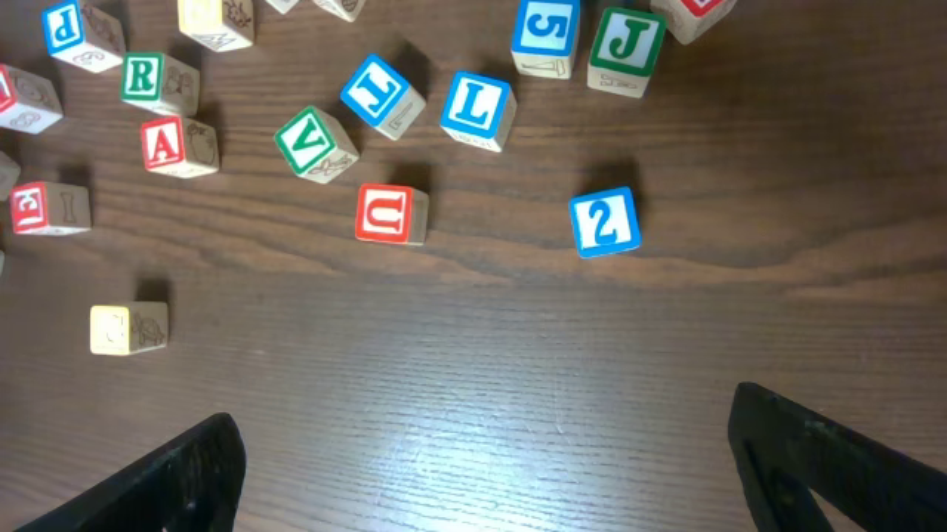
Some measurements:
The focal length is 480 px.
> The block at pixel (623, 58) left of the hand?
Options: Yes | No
No
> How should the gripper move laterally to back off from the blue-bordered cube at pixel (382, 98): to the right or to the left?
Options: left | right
right
